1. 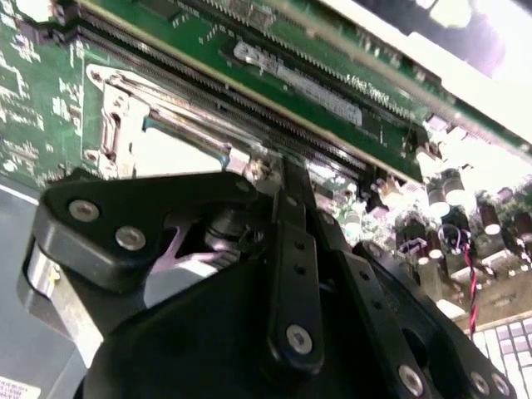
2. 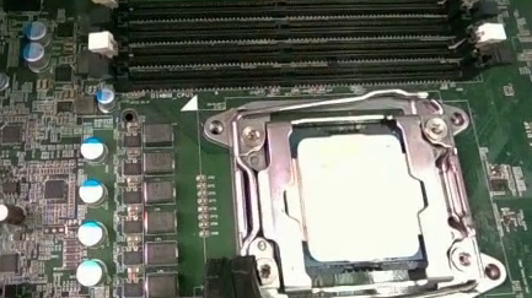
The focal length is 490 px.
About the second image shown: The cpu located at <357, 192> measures 45mm across.
